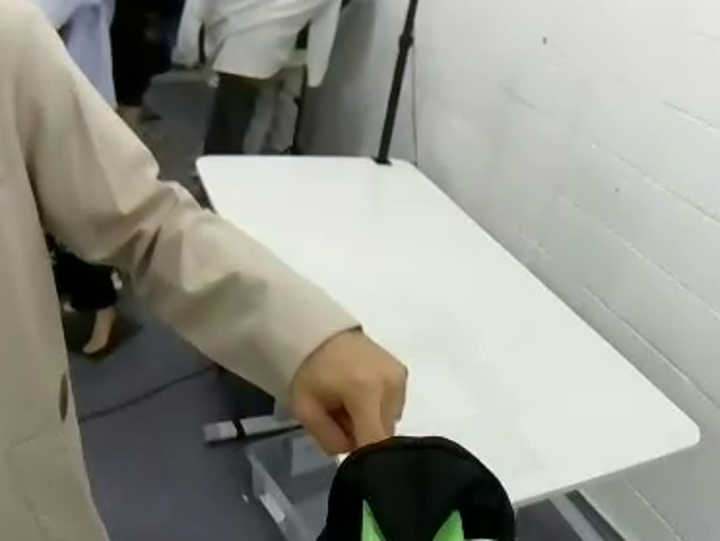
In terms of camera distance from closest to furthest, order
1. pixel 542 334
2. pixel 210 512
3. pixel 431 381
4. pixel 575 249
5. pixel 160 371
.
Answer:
pixel 431 381 < pixel 542 334 < pixel 210 512 < pixel 575 249 < pixel 160 371

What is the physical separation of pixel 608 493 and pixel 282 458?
937 mm

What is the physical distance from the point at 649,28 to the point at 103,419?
1.898m

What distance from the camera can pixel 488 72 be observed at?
2.354 meters

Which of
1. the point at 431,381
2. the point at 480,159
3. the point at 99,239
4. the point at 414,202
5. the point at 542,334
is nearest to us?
the point at 99,239

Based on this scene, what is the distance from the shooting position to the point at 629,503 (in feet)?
5.881

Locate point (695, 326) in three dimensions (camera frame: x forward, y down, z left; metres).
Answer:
(1.572, 0.137, -0.812)

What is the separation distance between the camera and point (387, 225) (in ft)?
4.617

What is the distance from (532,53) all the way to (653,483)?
4.441 ft

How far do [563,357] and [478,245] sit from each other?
353mm

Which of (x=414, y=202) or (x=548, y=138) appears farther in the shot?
(x=548, y=138)

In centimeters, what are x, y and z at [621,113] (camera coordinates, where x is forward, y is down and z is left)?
(177.1, -42.8, -69.7)

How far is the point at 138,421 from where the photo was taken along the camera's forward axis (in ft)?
6.621

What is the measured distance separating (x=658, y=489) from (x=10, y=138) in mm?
1729

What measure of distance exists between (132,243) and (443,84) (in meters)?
2.175

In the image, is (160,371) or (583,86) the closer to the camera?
(583,86)

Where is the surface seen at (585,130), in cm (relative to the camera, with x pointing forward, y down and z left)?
(192.0, -40.5, -63.9)

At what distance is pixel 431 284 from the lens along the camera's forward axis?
126.0cm

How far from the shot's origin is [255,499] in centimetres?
186.2

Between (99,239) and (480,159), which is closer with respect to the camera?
(99,239)

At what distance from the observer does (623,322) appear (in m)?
1.814

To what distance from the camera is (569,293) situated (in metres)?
2.022

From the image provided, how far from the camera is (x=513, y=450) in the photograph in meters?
0.934
